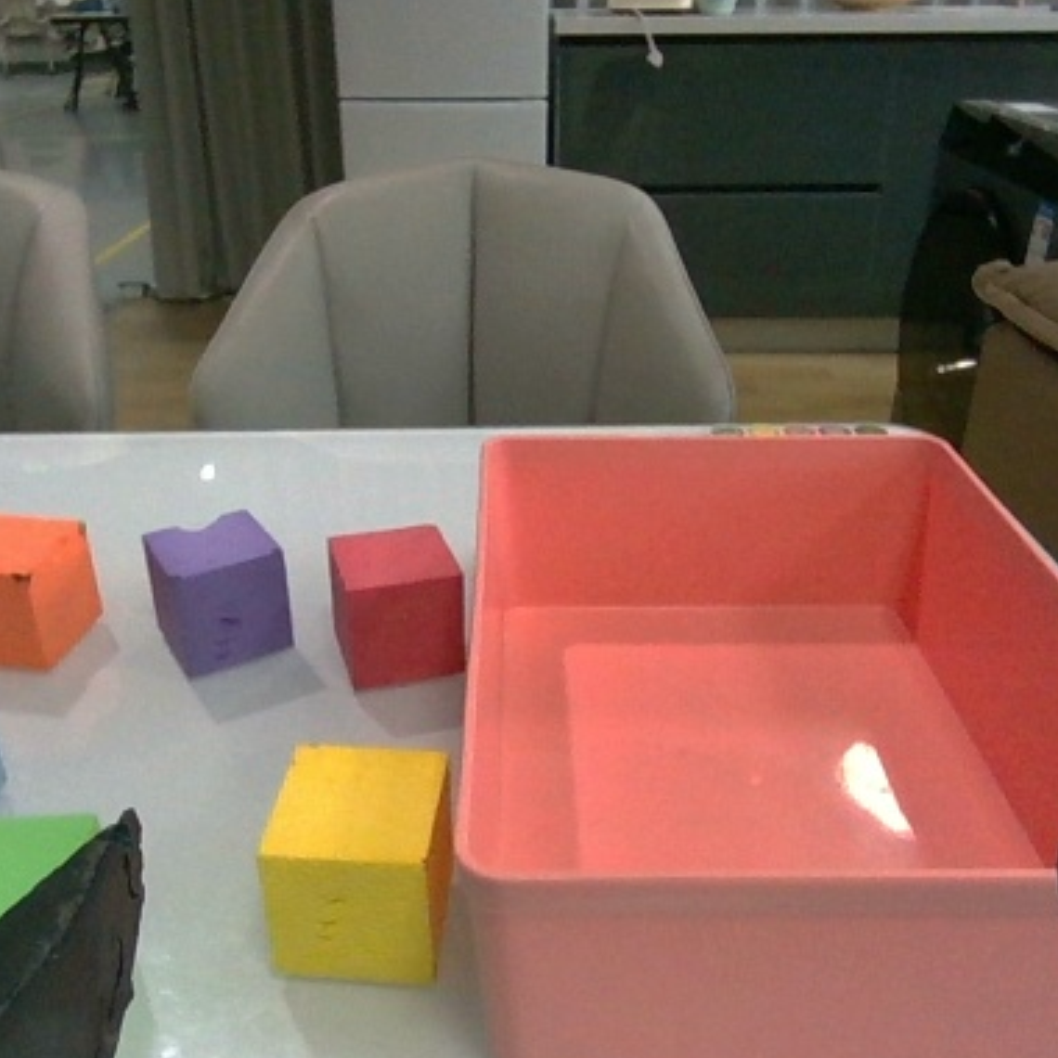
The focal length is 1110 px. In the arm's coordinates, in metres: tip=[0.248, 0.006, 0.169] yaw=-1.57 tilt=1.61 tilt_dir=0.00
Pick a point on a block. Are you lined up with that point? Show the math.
Block: at (357, 842)
Spot straight below the gripper: below the image
Offset right in the image ≈ -0.052 m
Offset up in the image ≈ 0.223 m
Image right, in the arm's axes = (cos(yaw), sin(yaw)) = (cos(-1.57), sin(-1.57)) = (0.001, -1.000)
Image up, in the arm's axes = (-sin(yaw), cos(yaw)) = (1.000, 0.001)
Move = offset right × image right + offset up × image up = -0.052 × (0.001, -1.000) + 0.223 × (1.000, 0.001) = (0.223, 0.052) m
Target = tip + move = (0.248, 0.006) + (0.223, 0.052) = (0.471, 0.058) m
Distance to move = √(0.223² + 0.052²) = 0.229 m
Lined up (within 0.02 m)? 0.229 ≥ 0.02, so no
